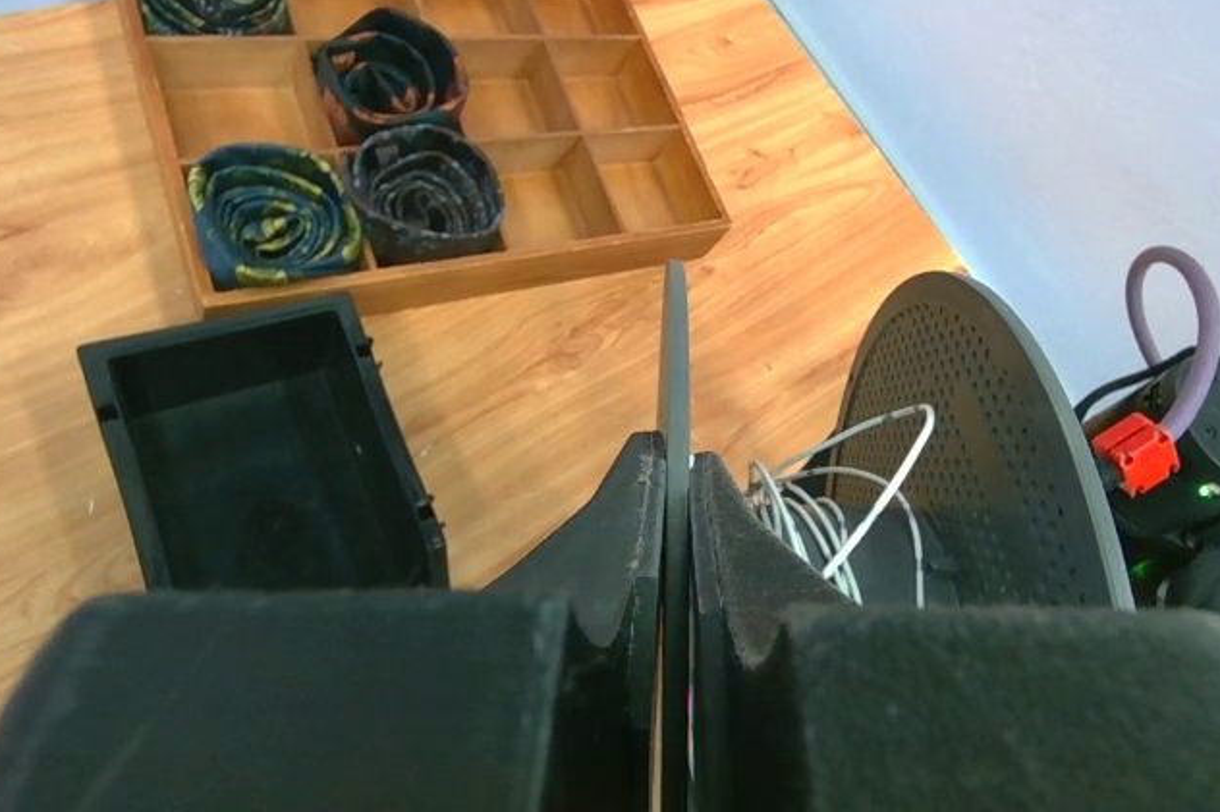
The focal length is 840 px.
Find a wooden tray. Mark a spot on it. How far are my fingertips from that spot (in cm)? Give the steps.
Where the fingertips would meet: pixel (678, 461), depth ≈ 14.9 cm
Wooden tray: pixel (574, 118), depth ≈ 58.9 cm
Forward = object depth - fingertip depth = 58.9 - 14.9 = 44.0 cm
Right of the fingertips ≈ -7.6 cm
Down from the fingertips ≈ -18.8 cm
Straight-line distance = √(forward² + right² + down²) = √(44.0² + (-7.6)² + (-18.8)²) = 48.4 cm
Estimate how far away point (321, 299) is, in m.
0.421
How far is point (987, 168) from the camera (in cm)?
81.5
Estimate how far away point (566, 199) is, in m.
0.607
